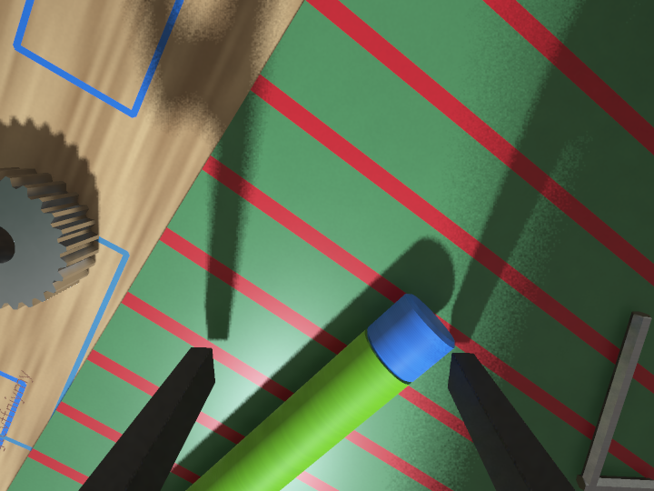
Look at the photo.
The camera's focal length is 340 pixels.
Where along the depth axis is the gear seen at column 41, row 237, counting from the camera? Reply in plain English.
Approximately 7.8 cm.

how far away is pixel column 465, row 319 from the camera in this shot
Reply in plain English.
I'd say 9.3 cm.

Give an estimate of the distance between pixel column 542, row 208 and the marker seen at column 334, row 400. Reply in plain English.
I get 6.9 cm.

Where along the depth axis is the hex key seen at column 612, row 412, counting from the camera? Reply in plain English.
9.6 cm.

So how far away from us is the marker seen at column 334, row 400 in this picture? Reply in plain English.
About 8.2 cm from the camera.

